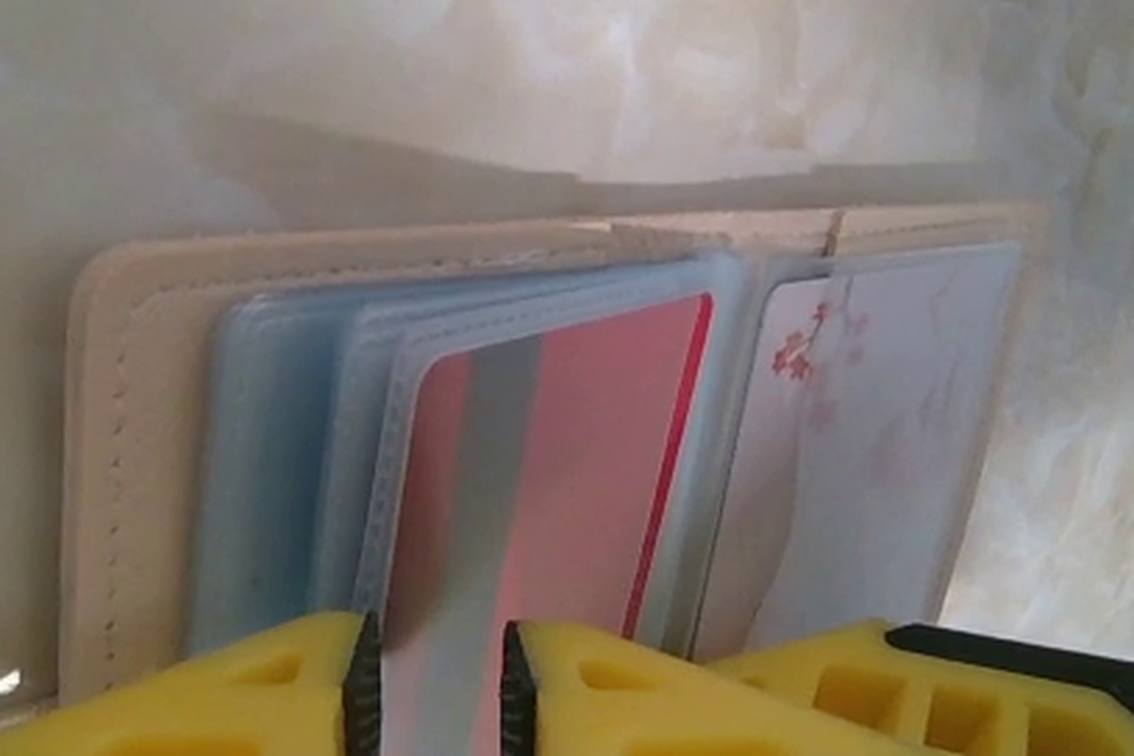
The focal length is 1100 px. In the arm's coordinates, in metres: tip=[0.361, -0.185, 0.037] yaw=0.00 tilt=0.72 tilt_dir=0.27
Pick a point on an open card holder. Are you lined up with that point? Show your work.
Open card holder: pixel (126, 432)
Spot straight below the gripper: (361, 608)
Error right in the picture ~ -0.018 m
Error up in the picture ~ 0.021 m
Picture right, in the arm's axes = (cos(yaw), sin(yaw)) = (cos(0.00), sin(0.00)) = (1.000, 0.000)
Picture up, in the arm's axes = (-sin(yaw), cos(yaw)) = (0.000, 1.000)
Move = error right * picture right + error up * picture up = -0.018 * (1.000, 0.000) + 0.021 * (0.000, 1.000) = (-0.018, 0.021) m
New position = tip + move = (0.361, -0.185) + (-0.018, 0.021) = (0.343, -0.164) m
Length of the move = sqrt((-0.018)**2 + 0.021**2) = 0.028 m
Lined up (within 0.02 m)? 0.028 >= 0.02, so no
